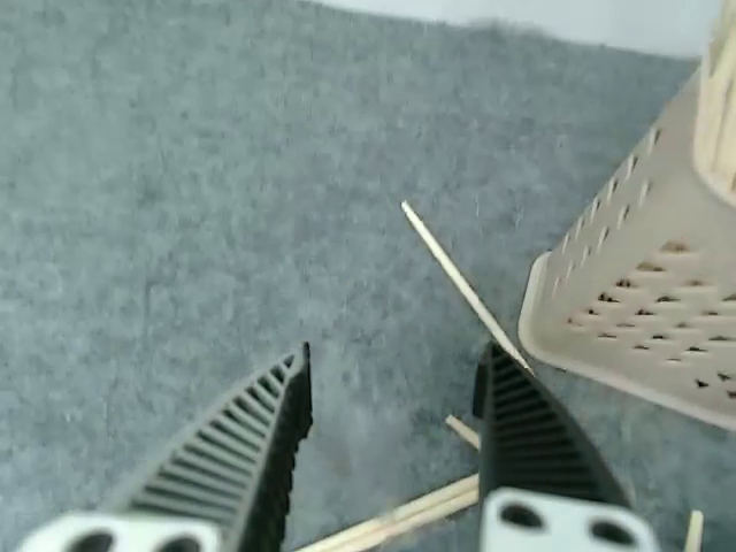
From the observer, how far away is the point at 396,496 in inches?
9.67

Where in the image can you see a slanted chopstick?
[460, 282]

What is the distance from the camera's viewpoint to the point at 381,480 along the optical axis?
0.246m

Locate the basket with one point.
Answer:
(644, 311)

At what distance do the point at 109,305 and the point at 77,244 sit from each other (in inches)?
1.48

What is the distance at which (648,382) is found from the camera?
0.263m

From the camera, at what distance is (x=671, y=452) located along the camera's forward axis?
10.07 inches

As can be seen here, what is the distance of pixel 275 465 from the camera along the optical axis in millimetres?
94

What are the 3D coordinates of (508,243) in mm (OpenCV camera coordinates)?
(86, -17, 300)

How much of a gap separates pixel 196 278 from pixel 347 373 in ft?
0.300

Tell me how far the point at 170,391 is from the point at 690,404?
257mm

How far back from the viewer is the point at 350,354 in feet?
0.864

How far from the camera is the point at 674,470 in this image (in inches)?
9.98

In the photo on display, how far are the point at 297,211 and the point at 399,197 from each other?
5.9cm

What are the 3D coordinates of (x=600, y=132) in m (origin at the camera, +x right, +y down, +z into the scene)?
(0.154, -0.088, 0.334)

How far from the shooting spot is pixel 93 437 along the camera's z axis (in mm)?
242
